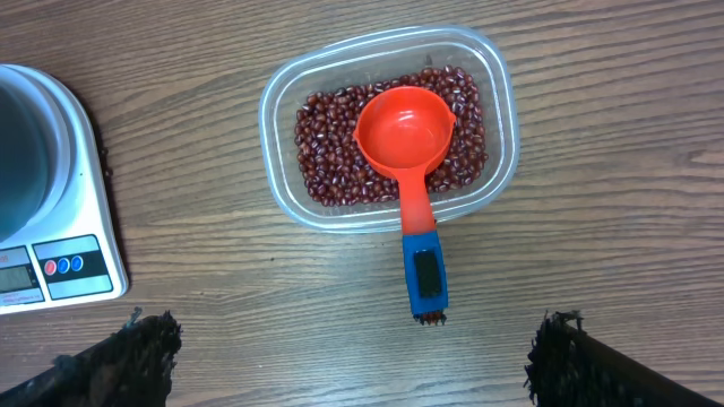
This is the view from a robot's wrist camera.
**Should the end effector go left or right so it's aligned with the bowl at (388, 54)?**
right

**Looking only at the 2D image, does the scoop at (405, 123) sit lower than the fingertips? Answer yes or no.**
No

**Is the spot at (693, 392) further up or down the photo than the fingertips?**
Down

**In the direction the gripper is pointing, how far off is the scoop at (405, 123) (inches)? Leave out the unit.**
7.7

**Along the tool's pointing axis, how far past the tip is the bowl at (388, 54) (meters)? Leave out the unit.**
0.178

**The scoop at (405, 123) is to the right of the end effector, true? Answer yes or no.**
Yes

